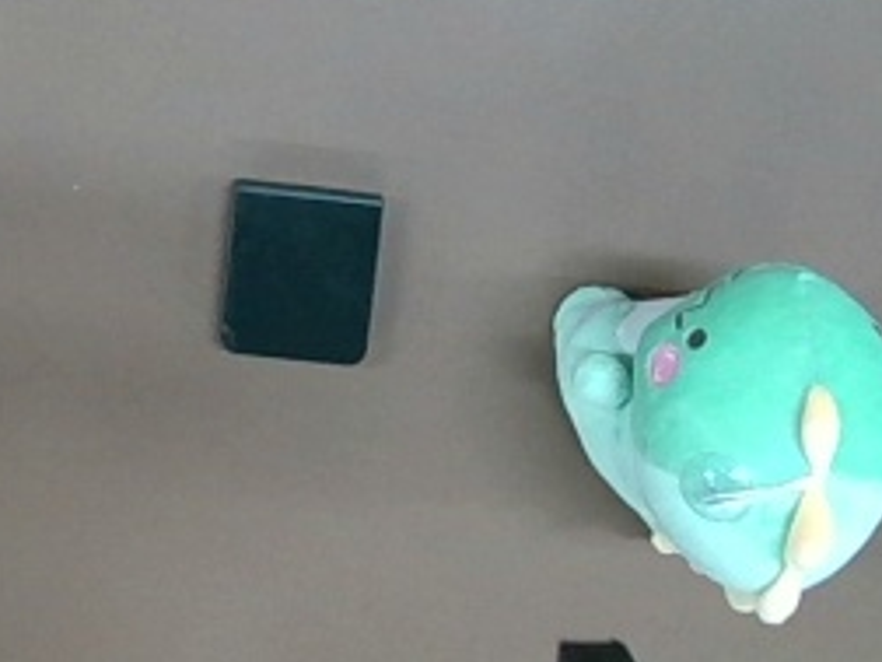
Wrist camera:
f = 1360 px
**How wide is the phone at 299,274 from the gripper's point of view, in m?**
0.07 m

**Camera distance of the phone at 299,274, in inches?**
26 in

